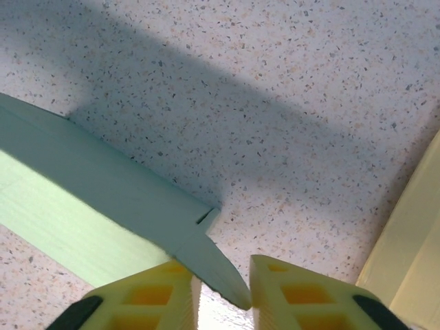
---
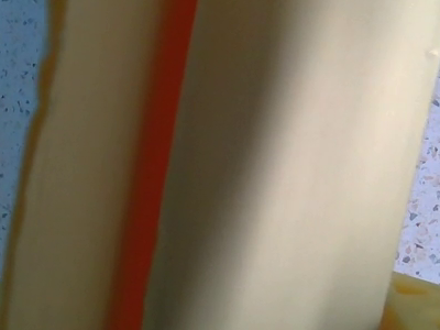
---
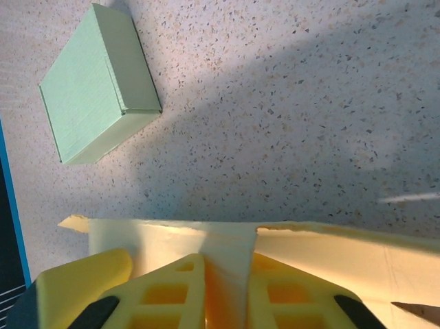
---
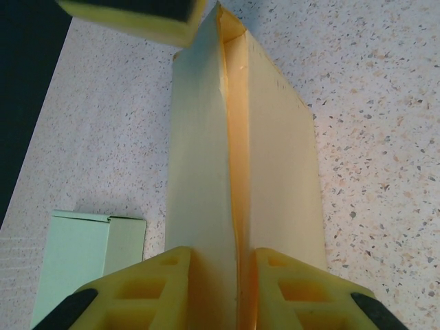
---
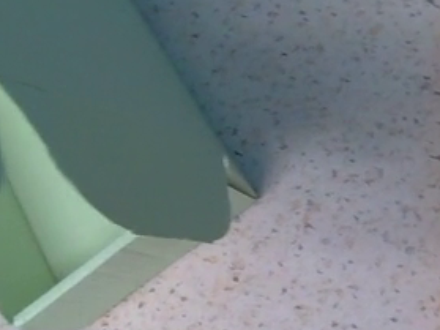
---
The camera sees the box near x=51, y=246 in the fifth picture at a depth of 11.9 in.
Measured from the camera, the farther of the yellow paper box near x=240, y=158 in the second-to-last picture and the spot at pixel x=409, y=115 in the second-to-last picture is the spot at pixel x=409, y=115 in the second-to-last picture.
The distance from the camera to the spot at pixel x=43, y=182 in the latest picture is 12.4 in.
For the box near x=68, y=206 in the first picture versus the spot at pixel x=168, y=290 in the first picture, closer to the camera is the spot at pixel x=168, y=290 in the first picture.
